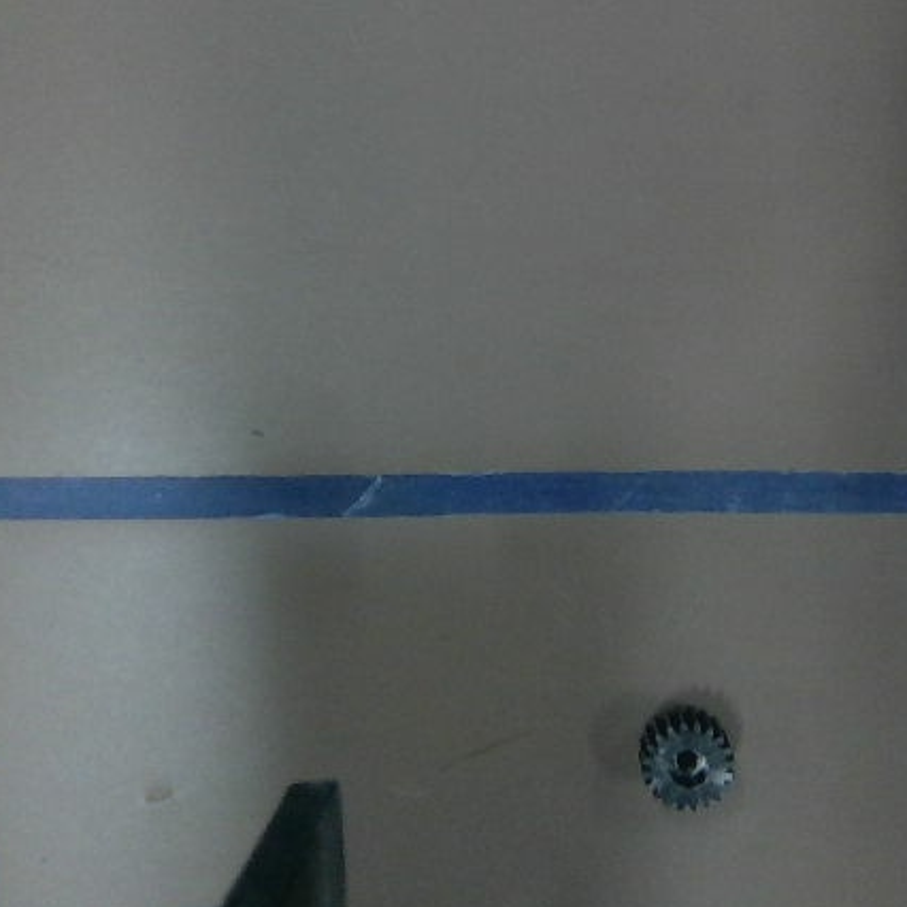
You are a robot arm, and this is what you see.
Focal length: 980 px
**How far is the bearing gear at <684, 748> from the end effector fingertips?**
0.08 metres

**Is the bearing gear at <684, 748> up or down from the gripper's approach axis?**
down

